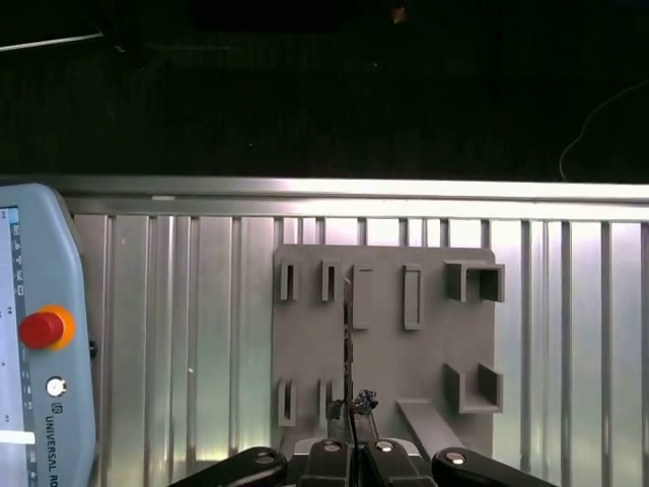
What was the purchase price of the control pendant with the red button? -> The photo cannot show its price.
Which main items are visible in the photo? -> A gripper, a grey board with raised holders, a control pendant and a ridged metal table.
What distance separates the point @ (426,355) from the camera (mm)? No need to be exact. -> About 374 millimetres
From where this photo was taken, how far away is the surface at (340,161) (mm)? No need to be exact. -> About 1182 millimetres
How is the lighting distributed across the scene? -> The metal surface is lit with bright reflections, while the area beyond it is very dark.
